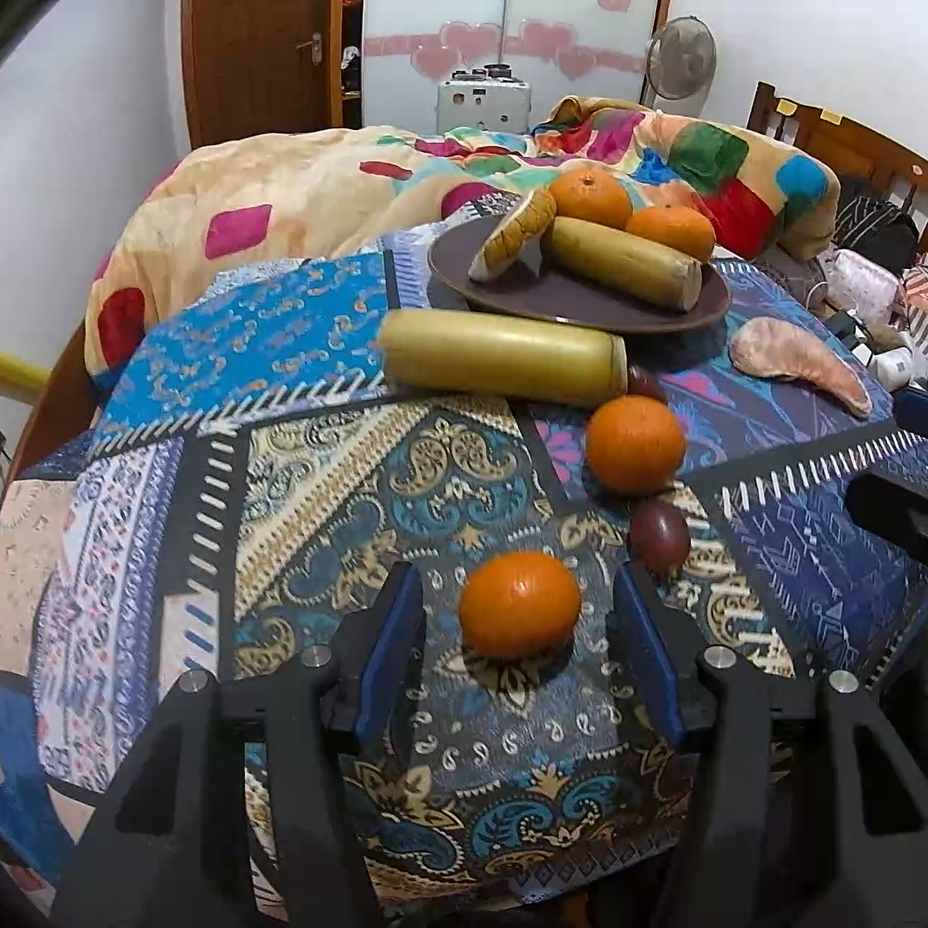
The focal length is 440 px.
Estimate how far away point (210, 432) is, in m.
0.170
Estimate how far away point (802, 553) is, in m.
0.144
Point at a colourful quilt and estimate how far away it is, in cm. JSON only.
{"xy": [262, 198], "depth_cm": 43.2}
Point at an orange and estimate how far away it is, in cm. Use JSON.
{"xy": [520, 607], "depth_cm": 10.2}
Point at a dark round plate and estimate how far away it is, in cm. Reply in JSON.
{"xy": [532, 288], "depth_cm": 25.0}
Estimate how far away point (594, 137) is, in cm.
79.3
